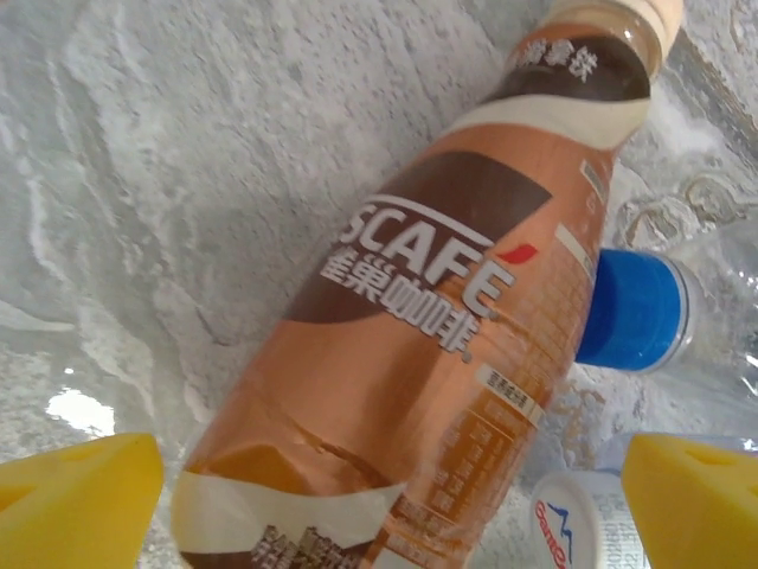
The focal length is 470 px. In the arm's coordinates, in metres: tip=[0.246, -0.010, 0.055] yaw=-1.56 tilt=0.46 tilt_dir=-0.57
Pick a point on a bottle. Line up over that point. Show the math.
Bottle: at (370, 439)
Spot straight below the gripper: (391, 460)
Offset right in the image: about -0.008 m
Offset up in the image: about 0.011 m
Image right, in the arm's axes = (cos(yaw), sin(yaw)) = (cos(-1.56), sin(-1.56)) = (0.011, -1.000)
Image up, in the arm's axes = (-sin(yaw), cos(yaw)) = (1.000, 0.011)
Move = offset right * image right + offset up * image up = -0.008 * (0.011, -1.000) + 0.011 * (1.000, 0.011) = (0.011, 0.008) m
New position = tip + move = (0.246, -0.010) + (0.011, 0.008) = (0.257, -0.002) m
Length of the move = sqrt(0.011^2 + 0.008^2) = 0.014 m
Already lined up (within 0.02 m)? 0.014 < 0.02, so yes
